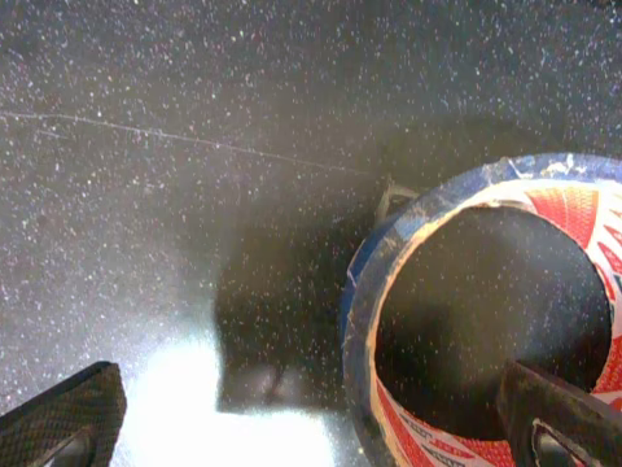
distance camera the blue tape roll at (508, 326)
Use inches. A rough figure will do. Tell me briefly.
From the lens, the blue tape roll at (508, 326) is about 5in away.
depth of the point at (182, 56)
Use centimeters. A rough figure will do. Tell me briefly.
From where the picture was taken, the point at (182, 56) is about 14cm away.
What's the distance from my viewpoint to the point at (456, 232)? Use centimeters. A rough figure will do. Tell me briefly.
The point at (456, 232) is at a depth of 13cm.
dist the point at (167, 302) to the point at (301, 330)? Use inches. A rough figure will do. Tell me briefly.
The real-world distance between the point at (167, 302) and the point at (301, 330) is approximately 2in.
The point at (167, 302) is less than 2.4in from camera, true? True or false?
false
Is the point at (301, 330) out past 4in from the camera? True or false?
true
